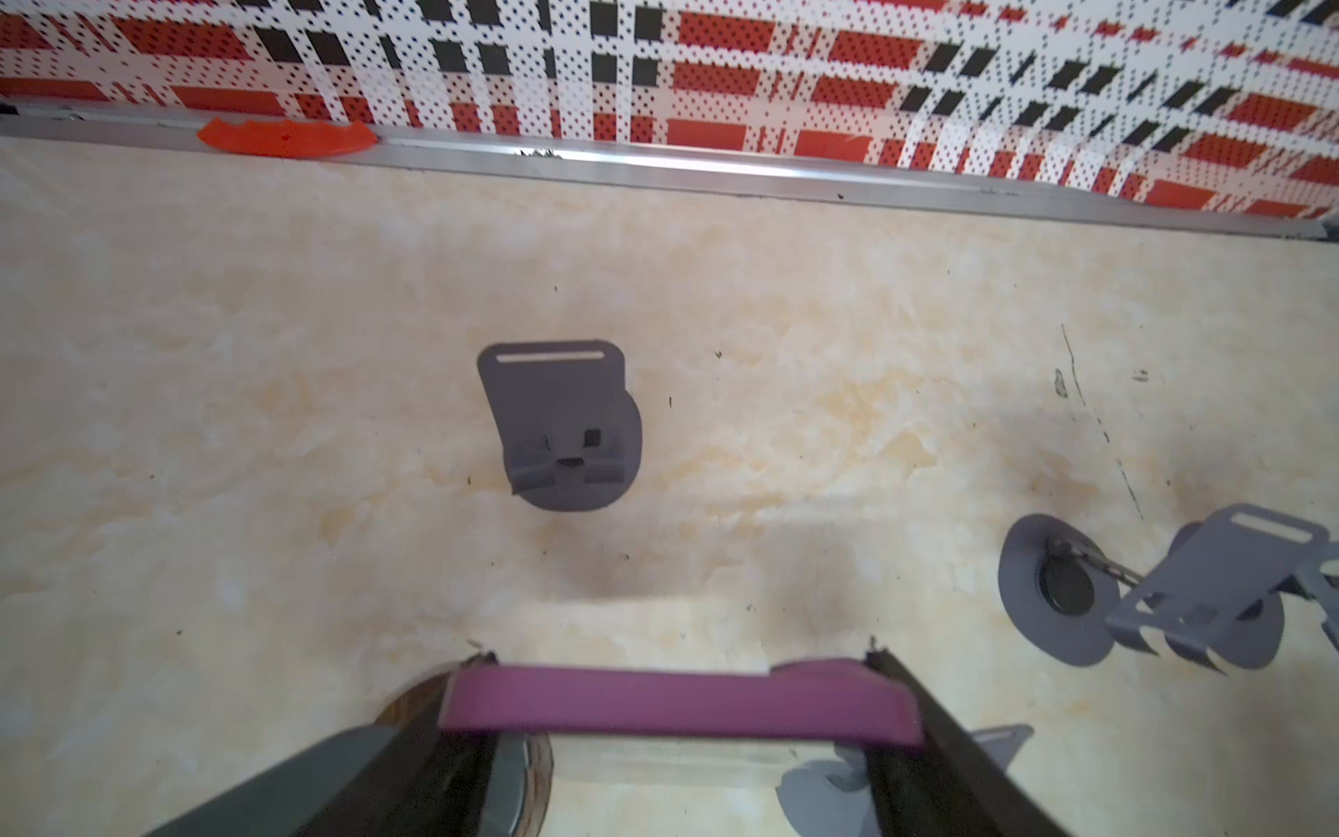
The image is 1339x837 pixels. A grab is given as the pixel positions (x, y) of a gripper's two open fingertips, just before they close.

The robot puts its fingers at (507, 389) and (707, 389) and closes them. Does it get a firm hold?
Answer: No

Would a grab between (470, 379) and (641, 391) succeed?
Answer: Yes

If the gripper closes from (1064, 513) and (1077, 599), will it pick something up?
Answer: Yes

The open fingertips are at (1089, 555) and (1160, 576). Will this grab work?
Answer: No

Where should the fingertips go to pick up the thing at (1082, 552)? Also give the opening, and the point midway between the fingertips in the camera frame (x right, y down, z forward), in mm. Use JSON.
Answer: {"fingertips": [[1034, 565], [1107, 587]], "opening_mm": 50, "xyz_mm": [248, 96, 299]}

